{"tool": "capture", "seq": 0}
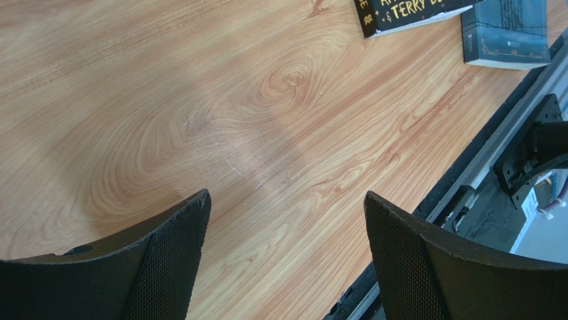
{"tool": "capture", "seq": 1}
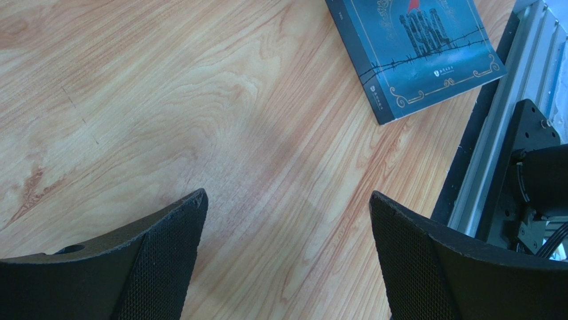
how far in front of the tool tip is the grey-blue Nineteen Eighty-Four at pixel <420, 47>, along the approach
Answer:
0.143 m.
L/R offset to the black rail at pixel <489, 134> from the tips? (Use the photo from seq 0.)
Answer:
It's 0.252 m right.
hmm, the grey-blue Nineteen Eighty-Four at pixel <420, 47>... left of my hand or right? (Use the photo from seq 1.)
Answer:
The grey-blue Nineteen Eighty-Four at pixel <420, 47>? right.
